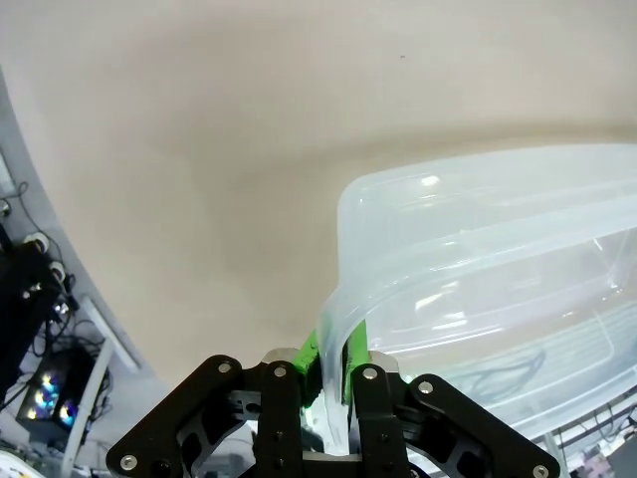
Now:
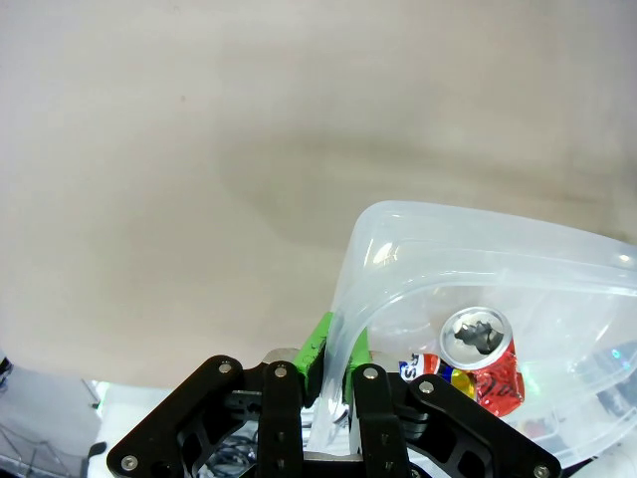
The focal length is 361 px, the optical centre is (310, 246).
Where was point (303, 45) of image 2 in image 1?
out of view
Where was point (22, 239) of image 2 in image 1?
[296, 94]
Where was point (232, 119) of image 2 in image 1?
out of view
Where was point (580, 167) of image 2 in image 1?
out of view
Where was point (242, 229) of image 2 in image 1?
[585, 65]
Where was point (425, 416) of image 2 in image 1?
on the gripper
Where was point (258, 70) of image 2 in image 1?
out of view
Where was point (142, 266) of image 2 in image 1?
[491, 115]
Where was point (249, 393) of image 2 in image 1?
on the gripper
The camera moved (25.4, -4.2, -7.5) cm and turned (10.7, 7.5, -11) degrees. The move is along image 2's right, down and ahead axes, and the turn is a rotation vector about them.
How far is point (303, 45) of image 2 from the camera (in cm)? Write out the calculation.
Same point in image 1: out of view, so can't triangulate
Estimated depth ≈ 23.4 cm
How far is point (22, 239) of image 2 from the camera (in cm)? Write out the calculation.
Same point in image 1: (296, 94)
Lens distortion: too large to triangulate
Estimated depth ≈ 26.6 cm
